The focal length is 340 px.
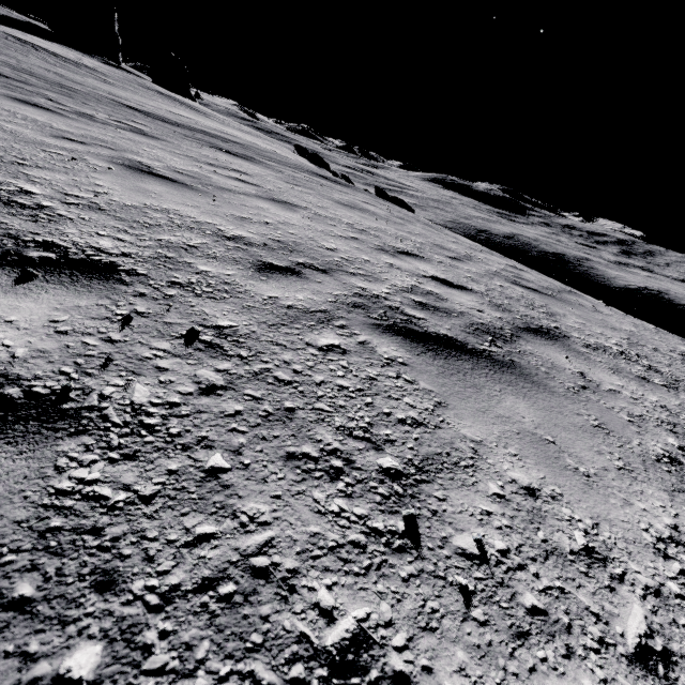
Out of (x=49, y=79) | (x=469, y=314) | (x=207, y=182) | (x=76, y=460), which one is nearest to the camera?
(x=76, y=460)

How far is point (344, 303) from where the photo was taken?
2568mm

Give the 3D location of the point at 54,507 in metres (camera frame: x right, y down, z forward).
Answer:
(-0.71, 0.41, 0.85)

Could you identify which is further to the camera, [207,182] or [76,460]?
[207,182]

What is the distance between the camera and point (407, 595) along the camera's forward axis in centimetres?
93

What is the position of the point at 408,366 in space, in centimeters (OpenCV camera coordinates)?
(39, 14, 203)

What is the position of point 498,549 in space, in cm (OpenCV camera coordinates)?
(52, 69, 114)

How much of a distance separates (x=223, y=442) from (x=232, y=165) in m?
7.64

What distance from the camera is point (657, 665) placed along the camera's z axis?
0.97 metres

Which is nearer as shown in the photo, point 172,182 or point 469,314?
point 469,314

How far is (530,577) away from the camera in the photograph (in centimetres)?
109

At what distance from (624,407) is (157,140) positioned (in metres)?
8.69

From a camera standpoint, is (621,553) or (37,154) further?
(37,154)

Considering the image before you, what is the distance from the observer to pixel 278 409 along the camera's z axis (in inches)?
54.6

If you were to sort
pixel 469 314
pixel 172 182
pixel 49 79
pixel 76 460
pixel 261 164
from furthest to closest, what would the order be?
1. pixel 49 79
2. pixel 261 164
3. pixel 172 182
4. pixel 469 314
5. pixel 76 460

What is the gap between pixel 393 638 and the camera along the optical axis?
2.73 ft

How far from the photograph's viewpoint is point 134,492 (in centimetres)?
94

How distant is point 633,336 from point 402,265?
3.60m

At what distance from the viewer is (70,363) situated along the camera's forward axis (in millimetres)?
1259

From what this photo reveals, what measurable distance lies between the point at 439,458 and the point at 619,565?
0.70 metres

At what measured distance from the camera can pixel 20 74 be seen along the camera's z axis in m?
9.93

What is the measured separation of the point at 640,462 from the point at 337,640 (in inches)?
78.8

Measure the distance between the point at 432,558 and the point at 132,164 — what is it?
5.38 m
